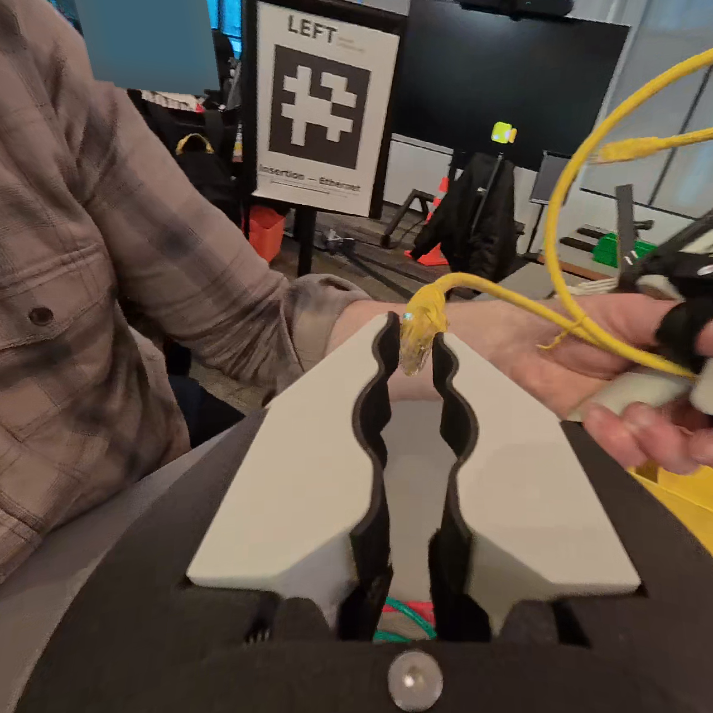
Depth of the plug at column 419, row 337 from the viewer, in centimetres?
14.2 cm

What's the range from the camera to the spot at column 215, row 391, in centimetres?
190.5 cm

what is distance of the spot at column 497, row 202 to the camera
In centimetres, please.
205.0 cm

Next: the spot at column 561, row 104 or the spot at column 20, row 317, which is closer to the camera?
the spot at column 20, row 317

